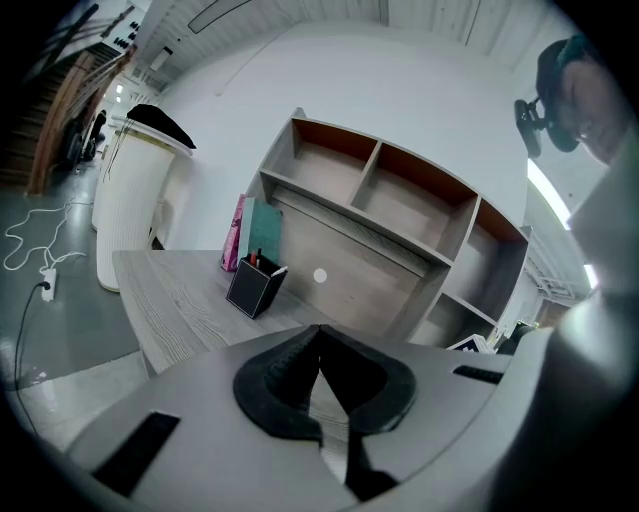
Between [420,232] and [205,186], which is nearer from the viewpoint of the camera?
[420,232]

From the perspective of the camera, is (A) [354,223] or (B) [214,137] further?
(B) [214,137]

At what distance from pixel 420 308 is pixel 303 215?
46.8 cm

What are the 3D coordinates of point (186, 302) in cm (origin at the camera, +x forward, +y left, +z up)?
(24.2, 27.0, -9.9)

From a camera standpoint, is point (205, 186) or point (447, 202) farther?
point (205, 186)

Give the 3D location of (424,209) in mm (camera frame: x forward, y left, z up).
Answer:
(422, -345, 146)

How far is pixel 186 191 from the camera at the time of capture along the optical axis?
2.382 feet

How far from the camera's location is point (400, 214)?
0.444 m

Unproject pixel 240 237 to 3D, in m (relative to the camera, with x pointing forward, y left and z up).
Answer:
(0.396, 0.222, 0.047)

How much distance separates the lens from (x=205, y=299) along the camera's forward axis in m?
0.281

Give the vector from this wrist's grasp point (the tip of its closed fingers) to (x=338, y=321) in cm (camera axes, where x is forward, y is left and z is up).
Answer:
(39.1, -6.3, -18.3)

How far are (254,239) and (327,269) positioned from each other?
255 millimetres

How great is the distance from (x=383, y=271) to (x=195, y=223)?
956 mm

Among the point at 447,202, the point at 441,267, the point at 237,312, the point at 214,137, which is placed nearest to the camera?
the point at 237,312

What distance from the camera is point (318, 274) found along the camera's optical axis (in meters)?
0.517

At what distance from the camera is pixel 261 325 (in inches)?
12.31

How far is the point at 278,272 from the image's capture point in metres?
0.362

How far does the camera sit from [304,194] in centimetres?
46.1

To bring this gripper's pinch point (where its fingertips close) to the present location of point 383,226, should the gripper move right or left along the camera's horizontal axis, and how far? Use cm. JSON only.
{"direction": "right", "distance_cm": 14.7}

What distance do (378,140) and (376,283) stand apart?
42.2cm

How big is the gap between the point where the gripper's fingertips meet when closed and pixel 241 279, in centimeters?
26.8

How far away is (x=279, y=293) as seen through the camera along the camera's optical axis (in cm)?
48.9

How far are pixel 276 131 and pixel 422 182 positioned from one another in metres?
0.637

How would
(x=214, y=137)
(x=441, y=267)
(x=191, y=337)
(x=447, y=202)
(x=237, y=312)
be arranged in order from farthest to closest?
(x=214, y=137)
(x=447, y=202)
(x=441, y=267)
(x=237, y=312)
(x=191, y=337)

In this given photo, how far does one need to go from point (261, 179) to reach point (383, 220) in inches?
16.57

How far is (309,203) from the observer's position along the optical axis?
50.2cm

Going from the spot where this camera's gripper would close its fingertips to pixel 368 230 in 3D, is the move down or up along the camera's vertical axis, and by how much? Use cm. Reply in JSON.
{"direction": "up", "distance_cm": 12.7}
